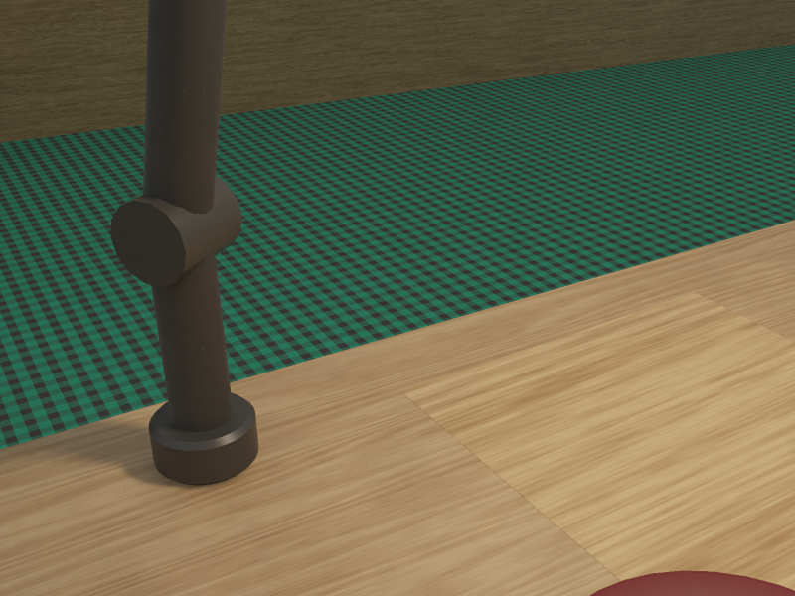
The spot at <283, 70> is at a depth of 3.72 m.
The spot at <573, 122> is farther from the camera than the spot at <154, 141> by 2.96 m.
The real-world distance between the spot at <573, 122> and the spot at <283, 70> is approximately 1.10 m.
